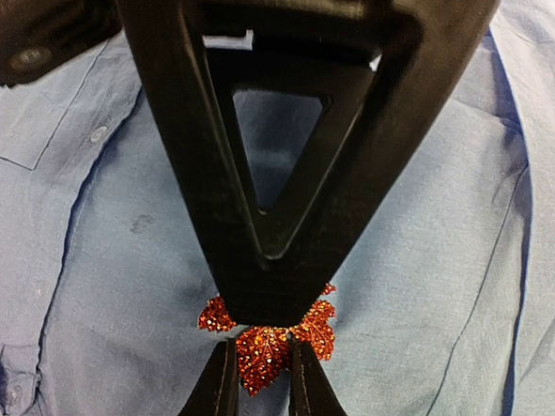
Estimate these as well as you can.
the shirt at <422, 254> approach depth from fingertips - 2 cm
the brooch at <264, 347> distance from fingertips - 1 cm
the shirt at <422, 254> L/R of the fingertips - right
